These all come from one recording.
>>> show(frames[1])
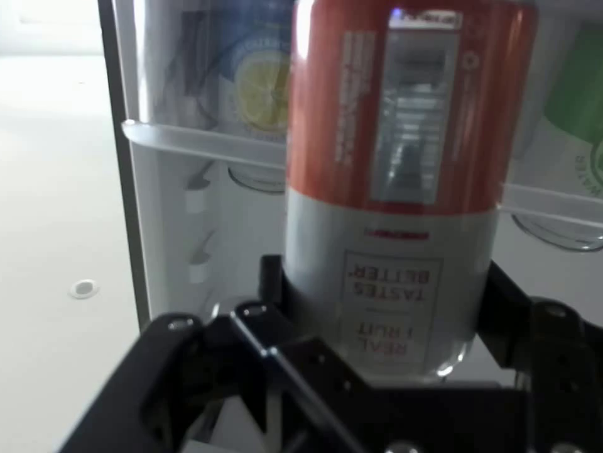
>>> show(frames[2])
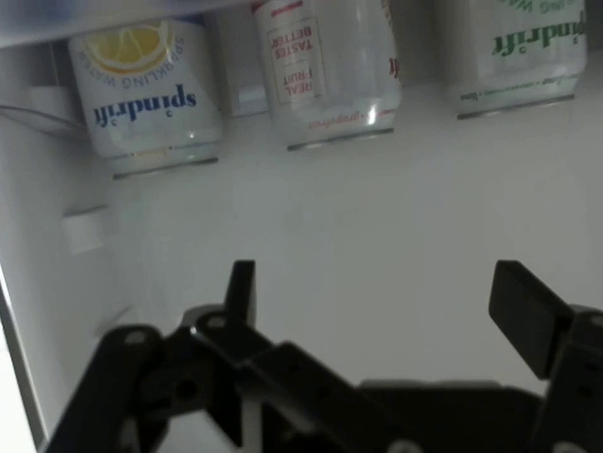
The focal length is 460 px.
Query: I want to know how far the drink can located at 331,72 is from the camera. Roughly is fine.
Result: From the viewpoint of this photo, the drink can located at 331,72 is 20 centimetres away.
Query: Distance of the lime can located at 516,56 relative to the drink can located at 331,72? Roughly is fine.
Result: The distance of the drink can located at 331,72 from the lime can located at 516,56 is about 9 centimetres.
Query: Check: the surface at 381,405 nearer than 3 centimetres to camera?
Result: no
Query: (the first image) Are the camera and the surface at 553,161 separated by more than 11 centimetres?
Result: yes
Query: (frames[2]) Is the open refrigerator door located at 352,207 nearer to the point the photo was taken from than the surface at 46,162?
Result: no
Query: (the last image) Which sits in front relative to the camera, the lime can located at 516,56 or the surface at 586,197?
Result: Out of the lime can located at 516,56 and the surface at 586,197, closest to the camera is the lime can located at 516,56.
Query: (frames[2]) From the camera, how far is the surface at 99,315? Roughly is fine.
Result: Judging by eye, the surface at 99,315 is 24 centimetres from the camera.
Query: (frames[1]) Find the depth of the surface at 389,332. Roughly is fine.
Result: The z-distance from the camera to the surface at 389,332 is 13 centimetres.
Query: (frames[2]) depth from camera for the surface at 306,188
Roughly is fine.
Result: From where the picture was taken, the surface at 306,188 is about 28 centimetres away.
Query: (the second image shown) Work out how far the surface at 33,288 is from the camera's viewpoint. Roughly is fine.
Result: Measured from the camera, the surface at 33,288 is 20 centimetres away.
